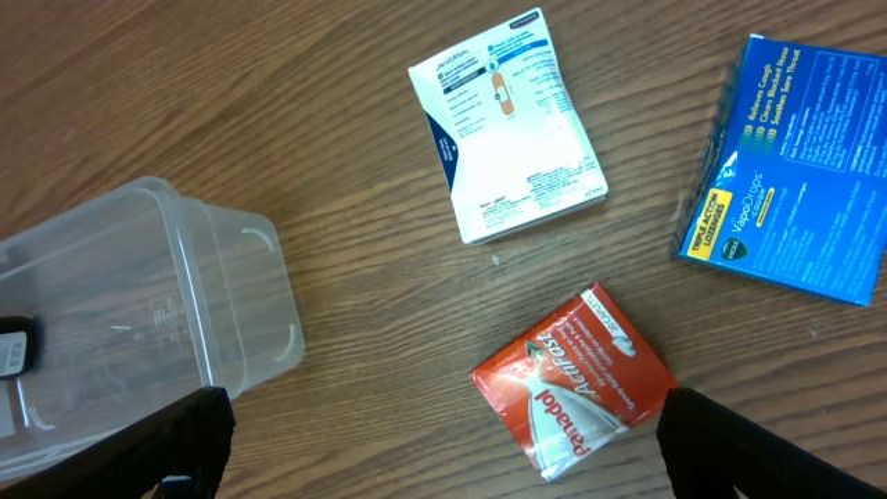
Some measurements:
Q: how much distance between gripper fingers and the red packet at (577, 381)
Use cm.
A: My estimate: 16.0 cm.
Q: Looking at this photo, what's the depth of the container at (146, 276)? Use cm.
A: I'd estimate 36.0 cm.
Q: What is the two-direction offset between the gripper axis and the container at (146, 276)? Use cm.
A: You'd move 23.8 cm left and 10.0 cm down.
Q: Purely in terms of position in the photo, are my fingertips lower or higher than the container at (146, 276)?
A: In the photo, the fingertips appear lower than the container at (146, 276).
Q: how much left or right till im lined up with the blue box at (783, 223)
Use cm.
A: 16.0 cm right or so.
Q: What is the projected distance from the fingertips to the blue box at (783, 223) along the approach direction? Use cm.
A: Around 12.3 cm forward.
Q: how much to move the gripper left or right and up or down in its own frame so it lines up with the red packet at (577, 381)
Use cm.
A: It's 7.1 cm right and 9.0 cm down.
